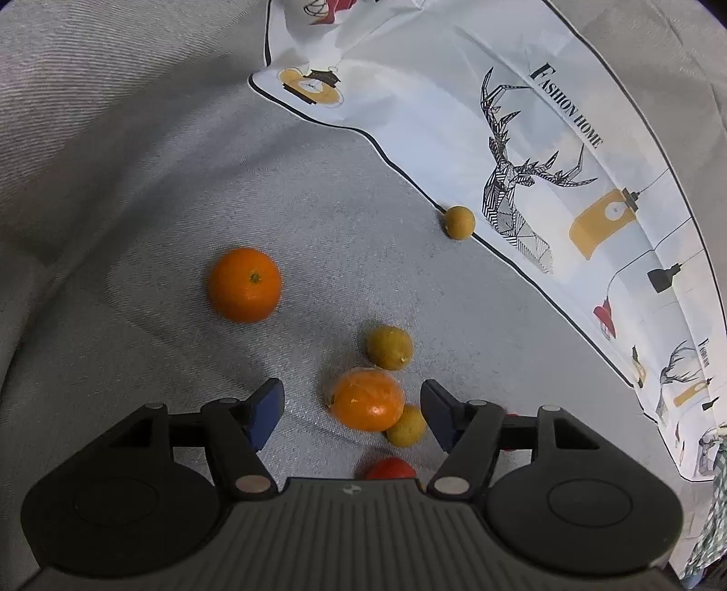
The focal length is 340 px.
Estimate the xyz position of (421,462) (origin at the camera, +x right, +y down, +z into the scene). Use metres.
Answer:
(0.045, 0.107, 0.209)

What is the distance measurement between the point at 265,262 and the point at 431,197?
0.173 metres

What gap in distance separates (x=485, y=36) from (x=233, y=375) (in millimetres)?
373

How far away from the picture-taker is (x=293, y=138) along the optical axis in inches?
8.81

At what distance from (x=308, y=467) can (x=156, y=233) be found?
0.158 m

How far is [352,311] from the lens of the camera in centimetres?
21.3

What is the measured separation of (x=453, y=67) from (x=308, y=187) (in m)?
0.230

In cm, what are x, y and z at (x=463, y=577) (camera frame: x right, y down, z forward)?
(1.6, 4.1, 3.7)

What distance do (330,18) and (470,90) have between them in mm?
181

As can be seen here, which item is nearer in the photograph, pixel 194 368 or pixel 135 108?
pixel 135 108

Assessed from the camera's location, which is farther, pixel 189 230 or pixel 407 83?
pixel 407 83

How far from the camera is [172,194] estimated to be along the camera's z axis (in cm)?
17.5

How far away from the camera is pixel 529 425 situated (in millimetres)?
84

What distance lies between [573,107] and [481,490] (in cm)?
40.2

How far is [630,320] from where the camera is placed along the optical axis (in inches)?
17.02

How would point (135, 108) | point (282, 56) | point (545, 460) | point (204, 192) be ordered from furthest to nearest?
point (282, 56) > point (204, 192) > point (135, 108) > point (545, 460)

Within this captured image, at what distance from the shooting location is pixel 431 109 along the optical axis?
1.022 feet

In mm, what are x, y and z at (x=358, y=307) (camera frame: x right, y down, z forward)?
(2, 2, 216)

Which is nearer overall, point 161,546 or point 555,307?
point 161,546

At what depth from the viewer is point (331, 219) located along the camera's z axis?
0.727 feet

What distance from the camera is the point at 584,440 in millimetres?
67

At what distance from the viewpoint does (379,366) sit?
202mm

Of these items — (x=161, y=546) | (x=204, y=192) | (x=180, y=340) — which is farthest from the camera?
(x=204, y=192)
